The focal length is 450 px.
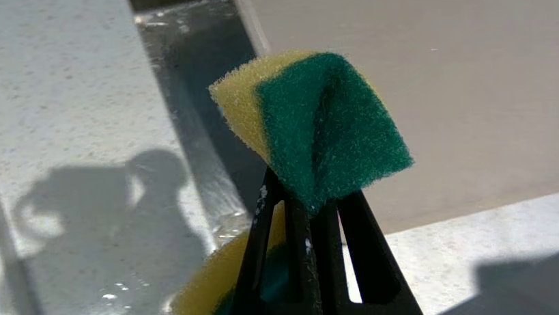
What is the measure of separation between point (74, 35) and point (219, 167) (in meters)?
0.275

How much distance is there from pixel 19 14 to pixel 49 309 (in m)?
0.263

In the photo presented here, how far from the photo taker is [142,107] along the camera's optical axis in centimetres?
40.7

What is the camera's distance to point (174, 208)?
39.4 centimetres

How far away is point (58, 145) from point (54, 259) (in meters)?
0.099

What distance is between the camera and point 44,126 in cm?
38.0

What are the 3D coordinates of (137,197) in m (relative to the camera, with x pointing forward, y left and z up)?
(0.388, 0.127, -0.035)

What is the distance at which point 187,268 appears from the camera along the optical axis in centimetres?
38.4

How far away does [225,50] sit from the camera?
2.220 ft

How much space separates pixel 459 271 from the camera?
450mm

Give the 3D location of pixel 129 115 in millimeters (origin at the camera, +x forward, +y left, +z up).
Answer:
(402, 138, 38)

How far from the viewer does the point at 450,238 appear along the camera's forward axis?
45.5 centimetres

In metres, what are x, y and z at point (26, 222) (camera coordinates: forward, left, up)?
(0.358, 0.212, -0.054)

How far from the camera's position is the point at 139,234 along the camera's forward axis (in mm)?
381

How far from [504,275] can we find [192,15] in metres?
0.545

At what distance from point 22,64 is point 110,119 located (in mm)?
89

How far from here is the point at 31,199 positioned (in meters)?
0.363

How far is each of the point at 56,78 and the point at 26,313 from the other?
0.202 m
